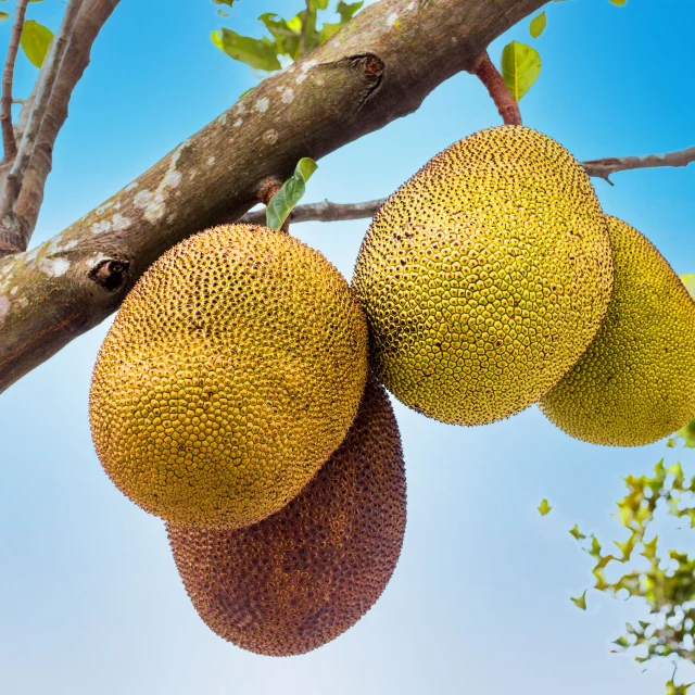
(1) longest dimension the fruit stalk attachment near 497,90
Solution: 0.10 m
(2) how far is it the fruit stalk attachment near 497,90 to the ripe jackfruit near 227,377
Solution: 0.60 m
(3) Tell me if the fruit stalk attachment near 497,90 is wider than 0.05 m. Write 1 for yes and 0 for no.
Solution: 0
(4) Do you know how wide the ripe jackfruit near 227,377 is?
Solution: 0.30 m
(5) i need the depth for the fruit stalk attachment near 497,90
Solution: 1.44 m
